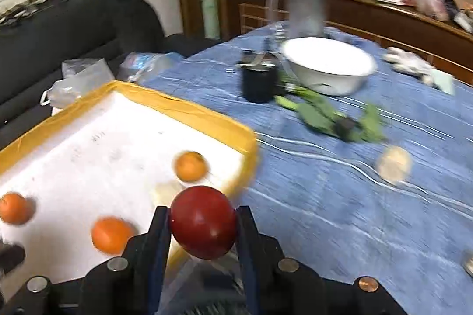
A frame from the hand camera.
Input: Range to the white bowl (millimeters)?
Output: 360 mm.
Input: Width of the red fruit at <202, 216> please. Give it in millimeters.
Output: 26 mm.
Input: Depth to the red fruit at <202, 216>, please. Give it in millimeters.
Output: 97 mm.
